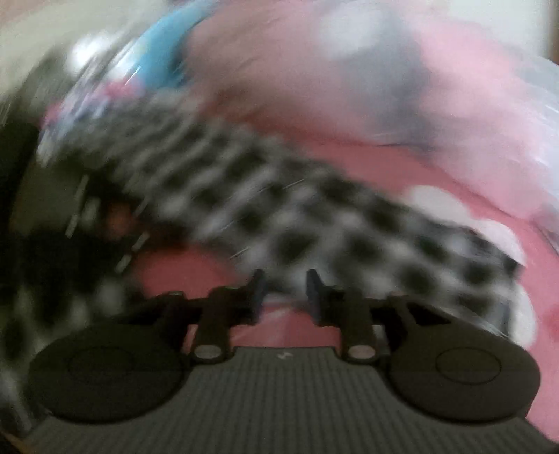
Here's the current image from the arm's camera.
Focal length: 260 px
Need depth of the plaid garment at pixel column 314, row 217 from the camera. Tell me briefly. Answer: Roughly 25.7 cm from the viewpoint.
Checking: how far is the surface at column 232, row 73 from my camera right now? Tell me briefly. Answer: 36.4 cm.
Which of the two, the surface at column 230, row 270 or the surface at column 297, row 225, is further from the camera? Tell me briefly. Answer: The surface at column 297, row 225, I'd say.
Please give distance of the surface at column 230, row 270 from the plaid garment at pixel column 314, row 217. Tell me briefly. Answer: Somewhere around 9.8 cm.
Which is closest to the camera between the surface at column 230, row 219 and the surface at column 291, row 102? Tell me briefly. Answer: The surface at column 230, row 219.
